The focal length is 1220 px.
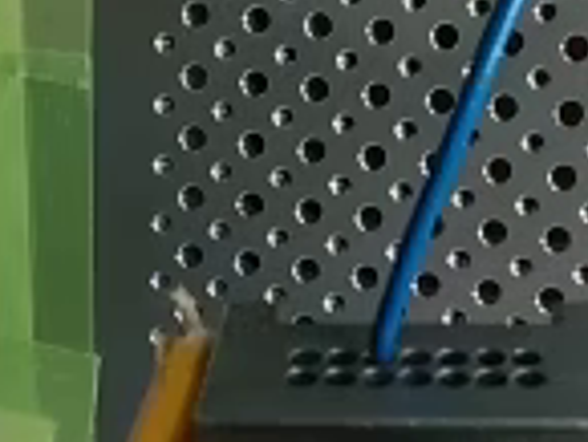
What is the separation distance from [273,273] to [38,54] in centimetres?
10.5

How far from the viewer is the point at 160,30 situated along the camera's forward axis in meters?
0.394

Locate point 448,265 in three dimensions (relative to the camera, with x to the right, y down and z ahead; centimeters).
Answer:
(4.9, 1.4, 38.7)

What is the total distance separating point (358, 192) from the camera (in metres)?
0.389

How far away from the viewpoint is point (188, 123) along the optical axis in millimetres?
399

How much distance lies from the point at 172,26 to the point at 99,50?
27 millimetres

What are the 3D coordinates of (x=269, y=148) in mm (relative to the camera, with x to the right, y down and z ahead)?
(-8, -23, 393)

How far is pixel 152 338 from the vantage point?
42.3 cm

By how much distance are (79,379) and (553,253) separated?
6.74 inches

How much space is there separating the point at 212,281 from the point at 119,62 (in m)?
0.078

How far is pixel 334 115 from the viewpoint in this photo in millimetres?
385

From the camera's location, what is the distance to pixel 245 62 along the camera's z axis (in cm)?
38.9

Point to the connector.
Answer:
[419,391]

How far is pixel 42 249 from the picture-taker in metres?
0.424

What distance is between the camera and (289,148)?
39.2 cm
